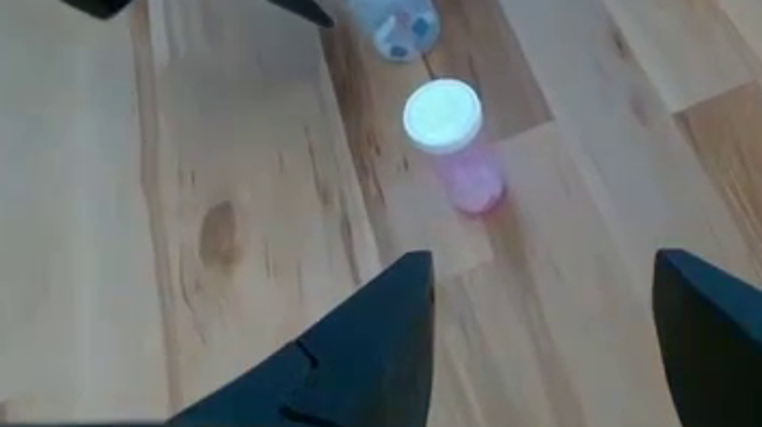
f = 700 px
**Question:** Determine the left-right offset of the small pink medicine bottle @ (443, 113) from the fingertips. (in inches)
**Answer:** left by 1.0 in

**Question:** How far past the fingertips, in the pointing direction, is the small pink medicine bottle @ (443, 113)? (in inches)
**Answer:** about 5.1 in

